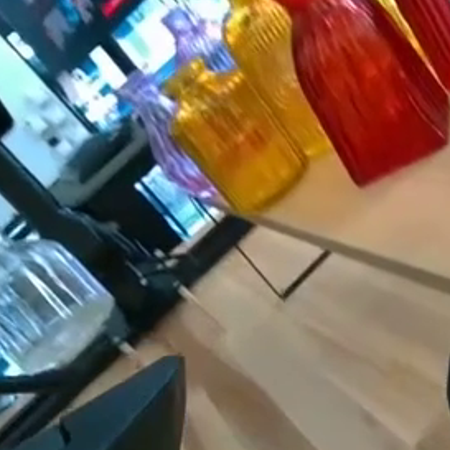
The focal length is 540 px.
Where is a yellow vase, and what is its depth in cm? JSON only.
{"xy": [226, 129], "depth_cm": 32.4}
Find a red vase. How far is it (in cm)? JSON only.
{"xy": [376, 94], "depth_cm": 25.2}
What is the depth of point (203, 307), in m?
0.674
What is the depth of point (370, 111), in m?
0.257
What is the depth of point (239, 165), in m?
0.333
